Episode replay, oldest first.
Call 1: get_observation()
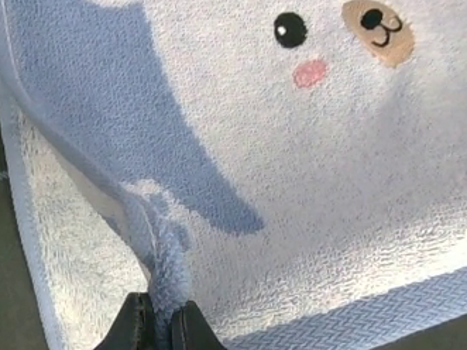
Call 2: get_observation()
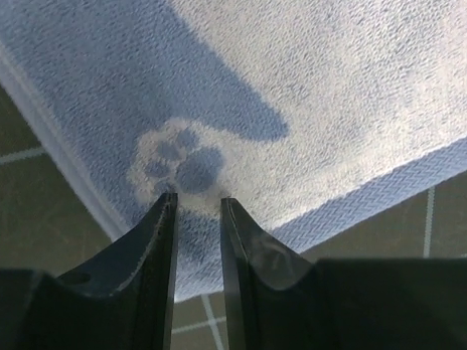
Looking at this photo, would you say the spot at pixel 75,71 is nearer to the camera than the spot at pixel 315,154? Yes
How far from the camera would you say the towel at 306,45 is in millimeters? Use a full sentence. The estimated depth of the towel at 306,45 from the camera is 132 mm.
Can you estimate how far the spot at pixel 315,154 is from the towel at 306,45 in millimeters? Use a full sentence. Measured in 3D, the distance from the towel at 306,45 to the spot at pixel 315,154 is 42 mm.
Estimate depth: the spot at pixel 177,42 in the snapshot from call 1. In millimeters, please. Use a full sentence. The spot at pixel 177,42 in the snapshot from call 1 is at a depth of 181 mm.
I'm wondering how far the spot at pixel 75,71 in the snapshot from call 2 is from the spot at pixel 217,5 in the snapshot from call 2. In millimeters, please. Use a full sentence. The 3D distance between the spot at pixel 217,5 in the snapshot from call 2 and the spot at pixel 75,71 in the snapshot from call 2 comes to 50 mm.
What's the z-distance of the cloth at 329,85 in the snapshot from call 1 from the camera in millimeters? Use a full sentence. The cloth at 329,85 in the snapshot from call 1 is at a depth of 194 mm.
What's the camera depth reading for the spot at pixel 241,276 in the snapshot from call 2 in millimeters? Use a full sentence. The camera is separated from the spot at pixel 241,276 in the snapshot from call 2 by 83 mm.
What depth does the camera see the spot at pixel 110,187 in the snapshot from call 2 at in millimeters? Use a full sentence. The distance between the lens and the spot at pixel 110,187 in the snapshot from call 2 is 144 mm.
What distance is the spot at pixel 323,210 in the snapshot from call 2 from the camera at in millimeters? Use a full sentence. In camera coordinates, the spot at pixel 323,210 in the snapshot from call 2 has a depth of 167 mm.
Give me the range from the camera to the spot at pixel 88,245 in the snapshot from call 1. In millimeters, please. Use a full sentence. The range from the camera to the spot at pixel 88,245 in the snapshot from call 1 is 217 mm.
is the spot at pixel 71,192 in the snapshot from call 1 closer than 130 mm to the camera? No
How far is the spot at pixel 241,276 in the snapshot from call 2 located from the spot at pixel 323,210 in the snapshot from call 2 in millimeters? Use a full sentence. The direct distance between the spot at pixel 241,276 in the snapshot from call 2 and the spot at pixel 323,210 in the snapshot from call 2 works out to 91 mm.
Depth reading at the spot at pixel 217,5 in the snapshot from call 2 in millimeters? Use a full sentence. The camera's distance to the spot at pixel 217,5 in the snapshot from call 2 comes out to 120 mm.
